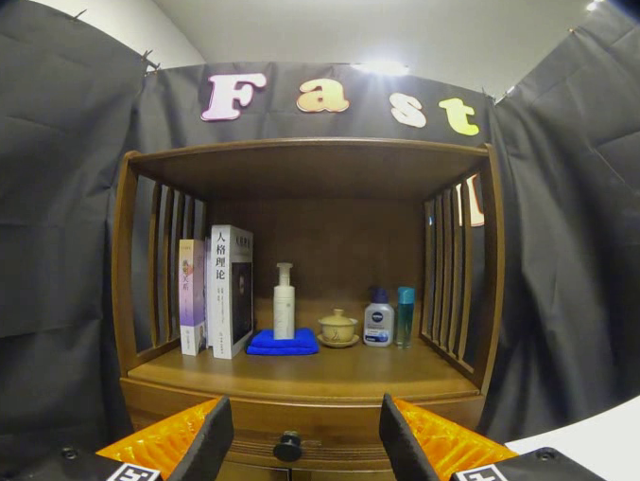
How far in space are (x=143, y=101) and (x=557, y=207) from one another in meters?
1.744

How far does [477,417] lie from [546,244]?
93.3 cm

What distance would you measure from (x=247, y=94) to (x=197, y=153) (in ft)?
3.081

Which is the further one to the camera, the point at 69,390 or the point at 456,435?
the point at 69,390

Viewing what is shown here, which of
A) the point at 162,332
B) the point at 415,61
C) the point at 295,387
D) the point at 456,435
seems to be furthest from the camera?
the point at 415,61

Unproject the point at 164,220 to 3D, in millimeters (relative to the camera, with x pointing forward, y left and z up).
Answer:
(534, 291, 52)

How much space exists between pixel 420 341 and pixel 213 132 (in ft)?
3.597

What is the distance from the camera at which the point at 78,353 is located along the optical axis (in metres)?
0.682

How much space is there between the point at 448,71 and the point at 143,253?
1748mm

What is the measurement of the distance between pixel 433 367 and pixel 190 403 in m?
0.378

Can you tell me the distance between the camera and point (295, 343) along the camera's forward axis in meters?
0.537

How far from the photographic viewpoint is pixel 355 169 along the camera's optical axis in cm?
50.1

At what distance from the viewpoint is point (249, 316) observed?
62.4 centimetres

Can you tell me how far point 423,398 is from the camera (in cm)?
33.2

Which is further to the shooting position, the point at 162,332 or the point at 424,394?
the point at 162,332

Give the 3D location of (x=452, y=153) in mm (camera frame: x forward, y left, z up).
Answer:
(399, -186, 146)

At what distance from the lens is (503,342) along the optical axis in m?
0.972

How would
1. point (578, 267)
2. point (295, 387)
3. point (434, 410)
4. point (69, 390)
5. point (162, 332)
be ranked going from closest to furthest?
point (434, 410)
point (295, 387)
point (162, 332)
point (69, 390)
point (578, 267)

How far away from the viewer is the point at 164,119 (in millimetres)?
1078

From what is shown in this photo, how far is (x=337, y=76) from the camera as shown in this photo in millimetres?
1184

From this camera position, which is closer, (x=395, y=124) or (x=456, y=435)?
(x=456, y=435)

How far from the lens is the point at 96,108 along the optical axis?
0.850m

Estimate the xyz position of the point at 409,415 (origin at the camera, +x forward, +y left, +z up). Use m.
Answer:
(0.107, -0.039, -0.083)
